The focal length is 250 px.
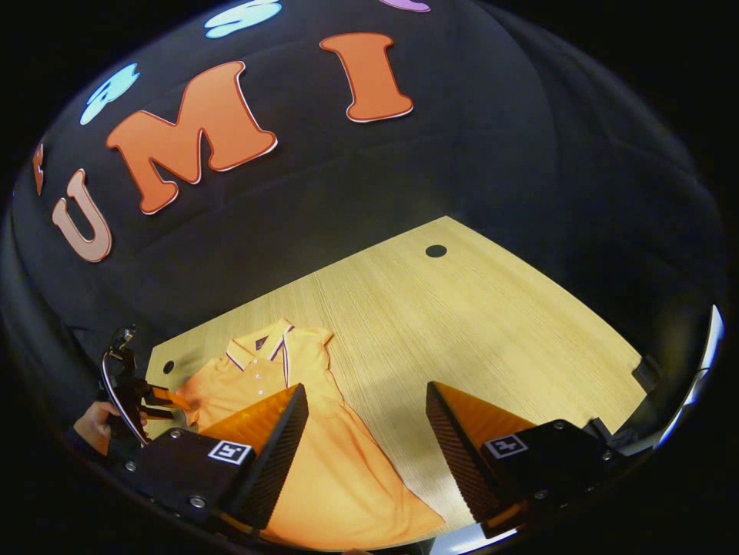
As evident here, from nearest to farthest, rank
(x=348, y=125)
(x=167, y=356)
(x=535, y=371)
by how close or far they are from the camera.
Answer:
(x=535, y=371)
(x=348, y=125)
(x=167, y=356)

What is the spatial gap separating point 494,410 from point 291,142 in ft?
1.843

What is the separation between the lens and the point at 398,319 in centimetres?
46.7

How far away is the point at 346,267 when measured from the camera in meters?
0.657

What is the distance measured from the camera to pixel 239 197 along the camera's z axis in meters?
0.466

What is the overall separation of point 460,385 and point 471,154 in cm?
60.1

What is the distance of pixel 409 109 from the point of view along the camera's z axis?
17.15 inches

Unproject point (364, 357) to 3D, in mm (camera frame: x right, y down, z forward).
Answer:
(-8, 160, 417)

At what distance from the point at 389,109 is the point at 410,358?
0.579m

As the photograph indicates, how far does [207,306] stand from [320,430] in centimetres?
54.3

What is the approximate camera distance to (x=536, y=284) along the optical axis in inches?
16.70

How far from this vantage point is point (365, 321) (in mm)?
490

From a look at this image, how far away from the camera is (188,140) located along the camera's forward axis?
328 mm

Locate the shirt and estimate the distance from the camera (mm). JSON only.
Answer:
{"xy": [326, 462], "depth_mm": 253}

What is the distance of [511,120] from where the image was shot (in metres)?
0.450

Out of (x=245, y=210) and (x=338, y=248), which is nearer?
(x=245, y=210)

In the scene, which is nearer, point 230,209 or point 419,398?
point 419,398

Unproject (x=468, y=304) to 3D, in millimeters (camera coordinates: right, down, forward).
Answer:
(192, 57, 447)
